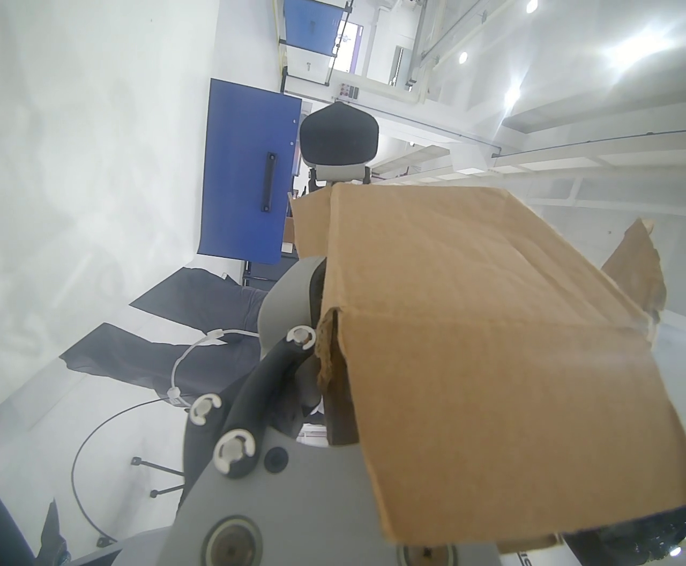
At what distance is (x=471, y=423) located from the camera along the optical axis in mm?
53

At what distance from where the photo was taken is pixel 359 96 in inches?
193.92

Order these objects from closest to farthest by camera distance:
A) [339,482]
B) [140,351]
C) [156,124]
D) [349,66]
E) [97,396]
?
[339,482] < [156,124] < [140,351] < [97,396] < [349,66]

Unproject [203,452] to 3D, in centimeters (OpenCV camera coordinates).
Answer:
(-3.2, 4.2, 6.2)

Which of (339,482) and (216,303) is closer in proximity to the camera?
(339,482)

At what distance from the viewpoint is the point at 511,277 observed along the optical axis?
7.7cm

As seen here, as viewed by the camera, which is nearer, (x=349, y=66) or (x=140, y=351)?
(x=140, y=351)

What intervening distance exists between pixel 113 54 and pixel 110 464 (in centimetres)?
212.2

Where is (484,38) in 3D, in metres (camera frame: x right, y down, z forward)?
(2.624, -4.242, 4.098)

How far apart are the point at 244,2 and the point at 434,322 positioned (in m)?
3.720

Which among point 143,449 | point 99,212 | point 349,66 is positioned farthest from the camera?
point 349,66

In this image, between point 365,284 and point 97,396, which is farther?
point 97,396

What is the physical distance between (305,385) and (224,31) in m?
3.107

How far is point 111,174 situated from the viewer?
0.259 meters

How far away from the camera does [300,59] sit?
4398 mm

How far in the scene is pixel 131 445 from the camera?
1646 mm

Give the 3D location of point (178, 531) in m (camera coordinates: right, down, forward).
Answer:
(-0.030, 0.048, 0.046)

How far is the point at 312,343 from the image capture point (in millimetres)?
82

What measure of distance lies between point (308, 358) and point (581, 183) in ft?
19.344

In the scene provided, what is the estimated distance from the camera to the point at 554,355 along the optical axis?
0.060 m

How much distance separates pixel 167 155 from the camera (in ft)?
1.214

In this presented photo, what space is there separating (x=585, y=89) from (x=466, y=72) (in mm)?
2298

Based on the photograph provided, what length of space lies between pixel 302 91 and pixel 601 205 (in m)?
5.561
